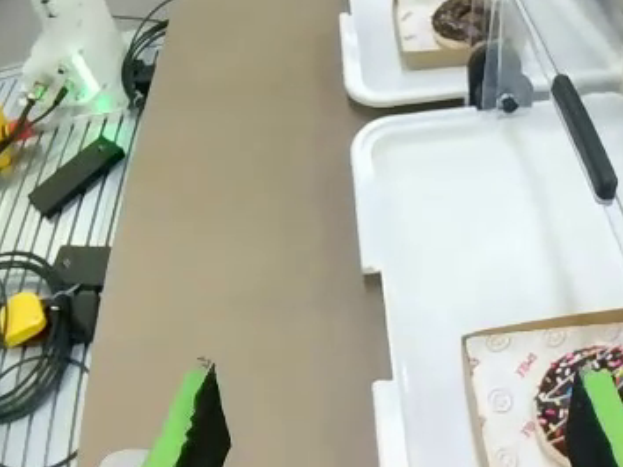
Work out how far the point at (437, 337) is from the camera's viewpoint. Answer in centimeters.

47.4

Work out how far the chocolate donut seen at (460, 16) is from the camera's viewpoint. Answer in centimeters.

70.4

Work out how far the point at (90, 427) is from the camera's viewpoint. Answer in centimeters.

48.2

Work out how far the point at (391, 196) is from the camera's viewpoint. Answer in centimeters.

56.8

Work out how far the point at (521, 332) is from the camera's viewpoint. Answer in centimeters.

43.8

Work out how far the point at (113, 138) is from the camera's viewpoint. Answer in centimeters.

94.0

